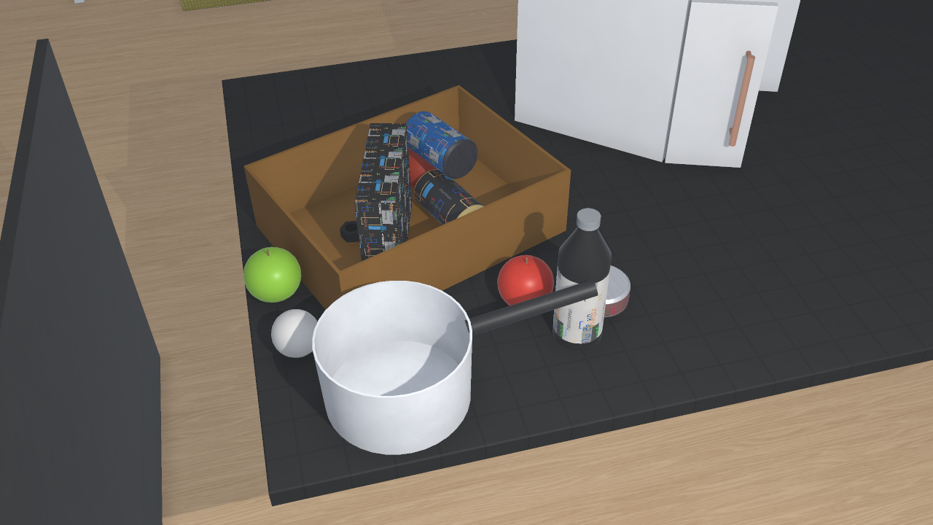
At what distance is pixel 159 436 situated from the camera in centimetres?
207.8

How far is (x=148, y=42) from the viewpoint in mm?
3461

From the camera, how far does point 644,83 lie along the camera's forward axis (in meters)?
1.52

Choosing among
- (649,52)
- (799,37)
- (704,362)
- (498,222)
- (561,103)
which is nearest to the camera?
(704,362)

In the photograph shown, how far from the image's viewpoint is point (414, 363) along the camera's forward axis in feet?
4.13

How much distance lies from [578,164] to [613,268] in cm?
30.9

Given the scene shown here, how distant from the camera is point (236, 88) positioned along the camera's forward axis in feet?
5.90

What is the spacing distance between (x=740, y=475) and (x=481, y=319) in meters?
1.10

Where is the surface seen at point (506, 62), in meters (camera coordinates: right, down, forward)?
(0.081, -0.406, 1.861)

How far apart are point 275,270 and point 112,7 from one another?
2.83m

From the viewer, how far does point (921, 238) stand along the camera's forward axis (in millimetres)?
1446

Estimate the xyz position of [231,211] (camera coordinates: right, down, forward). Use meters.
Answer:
(-0.693, -0.149, 2.705)

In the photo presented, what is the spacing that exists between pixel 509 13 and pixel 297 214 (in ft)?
7.64

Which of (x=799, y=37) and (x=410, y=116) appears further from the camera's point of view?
(x=799, y=37)

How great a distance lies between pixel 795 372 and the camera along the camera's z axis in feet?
4.08

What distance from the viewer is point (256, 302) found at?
1355 mm

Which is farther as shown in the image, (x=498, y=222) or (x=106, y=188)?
(x=106, y=188)

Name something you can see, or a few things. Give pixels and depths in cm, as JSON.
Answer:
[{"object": "box", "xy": [384, 190], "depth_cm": 128.3}, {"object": "can", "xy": [444, 197], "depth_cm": 143.3}]
